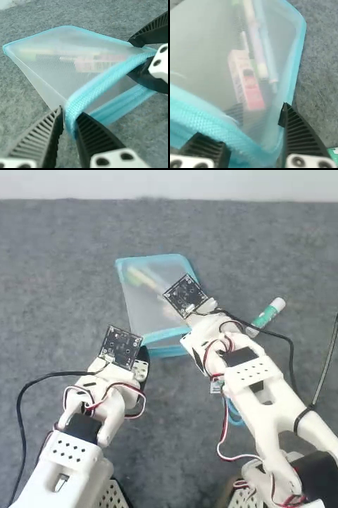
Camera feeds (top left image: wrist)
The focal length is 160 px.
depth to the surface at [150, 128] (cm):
16.0
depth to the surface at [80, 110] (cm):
10.8
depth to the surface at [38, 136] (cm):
8.5
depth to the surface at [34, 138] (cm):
8.4
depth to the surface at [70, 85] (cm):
15.9
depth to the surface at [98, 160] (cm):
6.8
